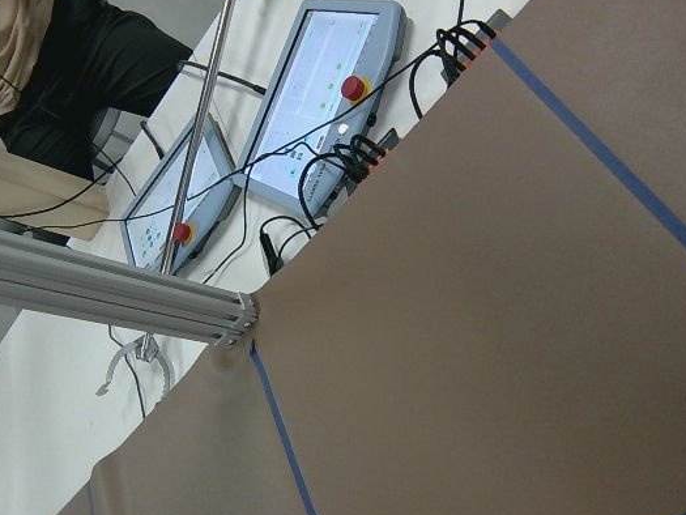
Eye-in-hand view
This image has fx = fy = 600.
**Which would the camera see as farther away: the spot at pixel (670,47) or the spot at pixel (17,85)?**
The spot at pixel (17,85), I'd say.

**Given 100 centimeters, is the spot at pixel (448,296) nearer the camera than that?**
yes

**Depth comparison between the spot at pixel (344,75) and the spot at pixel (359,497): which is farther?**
The spot at pixel (344,75) is the more distant one.

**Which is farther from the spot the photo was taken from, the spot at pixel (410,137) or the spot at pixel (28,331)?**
The spot at pixel (28,331), I'd say.

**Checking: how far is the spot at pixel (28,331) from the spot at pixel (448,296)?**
They're about 127.5 centimeters apart.

